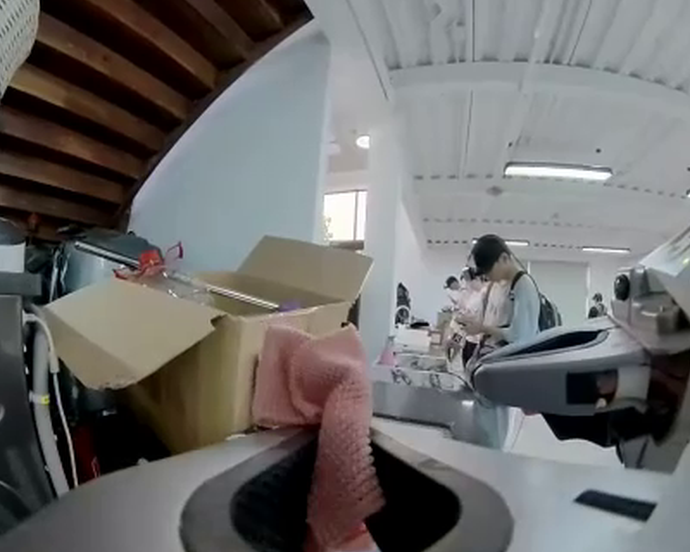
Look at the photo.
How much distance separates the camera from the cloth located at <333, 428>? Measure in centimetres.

Close to 8.0 centimetres.

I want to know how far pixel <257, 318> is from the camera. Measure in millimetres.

I'd estimate 491 millimetres.

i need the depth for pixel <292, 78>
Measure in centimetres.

Maybe 132.3 centimetres.

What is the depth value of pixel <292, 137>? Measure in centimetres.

126.8 centimetres from the camera.

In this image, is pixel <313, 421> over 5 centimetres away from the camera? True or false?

true

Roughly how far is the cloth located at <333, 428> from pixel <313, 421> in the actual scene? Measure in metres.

Looks like 0.014 metres.

